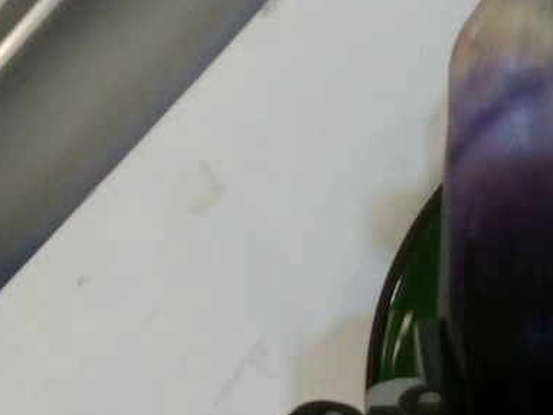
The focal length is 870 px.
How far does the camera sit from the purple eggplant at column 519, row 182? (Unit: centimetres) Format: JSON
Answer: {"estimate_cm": 14.6}
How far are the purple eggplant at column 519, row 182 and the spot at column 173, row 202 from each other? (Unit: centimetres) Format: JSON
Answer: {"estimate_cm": 23.5}
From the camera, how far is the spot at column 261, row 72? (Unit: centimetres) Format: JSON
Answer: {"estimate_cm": 35.6}
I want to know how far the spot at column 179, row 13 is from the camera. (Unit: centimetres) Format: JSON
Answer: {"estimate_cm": 37.6}
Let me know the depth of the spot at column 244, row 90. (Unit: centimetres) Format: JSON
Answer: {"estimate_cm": 35.8}
